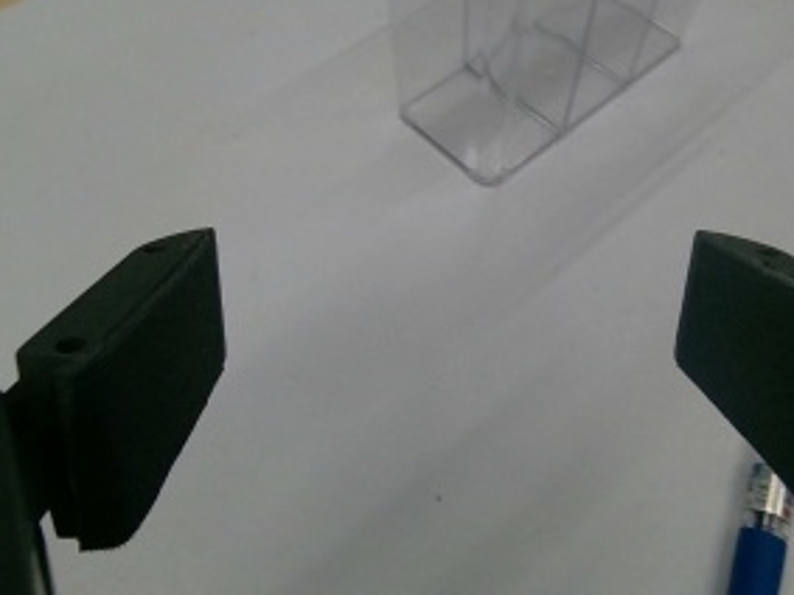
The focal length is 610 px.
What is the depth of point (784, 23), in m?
0.281
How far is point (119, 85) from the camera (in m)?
0.281
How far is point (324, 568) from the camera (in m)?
0.173
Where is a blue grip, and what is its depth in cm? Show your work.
Position in the image: (761, 562)
Edges: (736, 560), (781, 567)
Span in the image = sqrt((781 - 736)**2 + (567 - 560)**2) = 46 px
Actual span ~ 1.2 cm
Depth = focal length * actual span / span in the image = 610 * 1.2 / 46 = 15.9 cm
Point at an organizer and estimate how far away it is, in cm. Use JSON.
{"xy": [542, 9], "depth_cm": 18.6}
